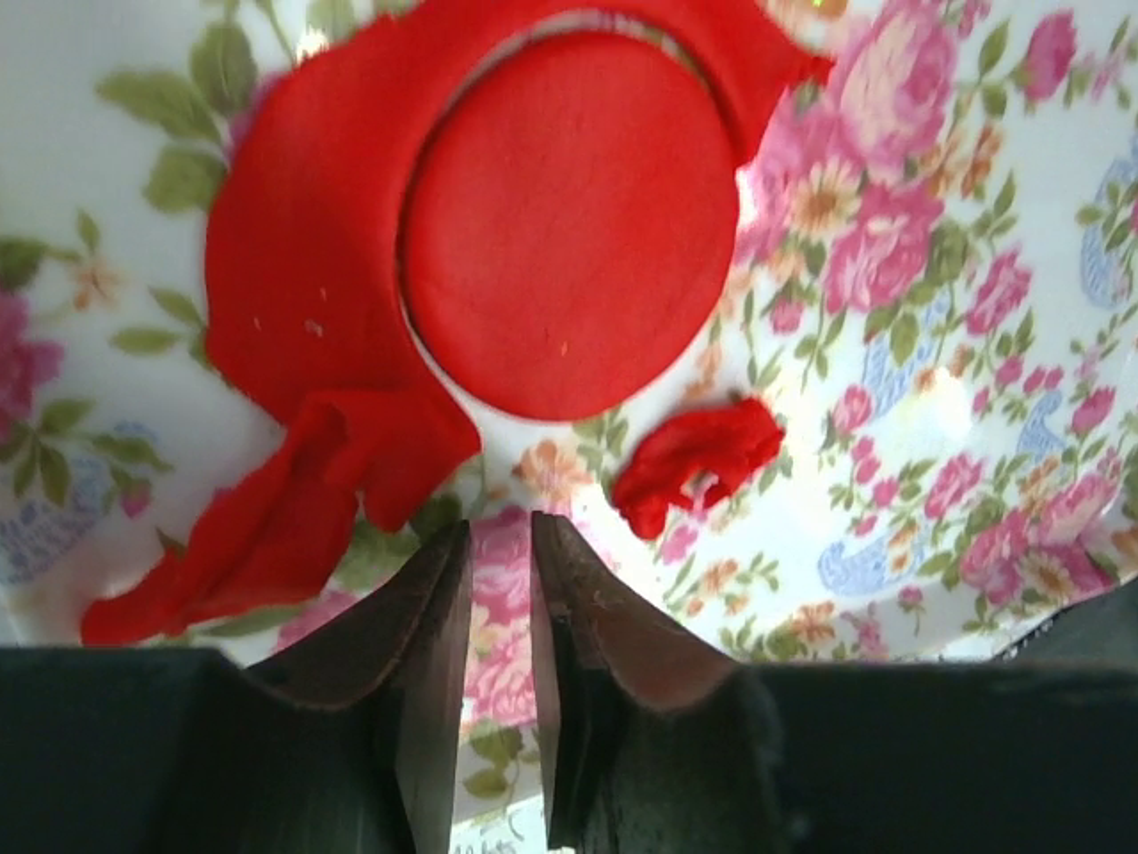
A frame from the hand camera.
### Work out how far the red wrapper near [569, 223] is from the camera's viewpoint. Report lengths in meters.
roughly 0.125 m

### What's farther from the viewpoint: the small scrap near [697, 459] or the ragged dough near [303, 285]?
the small scrap

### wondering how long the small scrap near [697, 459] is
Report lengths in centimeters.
roughly 3.8 cm

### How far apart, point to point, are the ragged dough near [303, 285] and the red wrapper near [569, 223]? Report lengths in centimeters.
roughly 4.4 cm

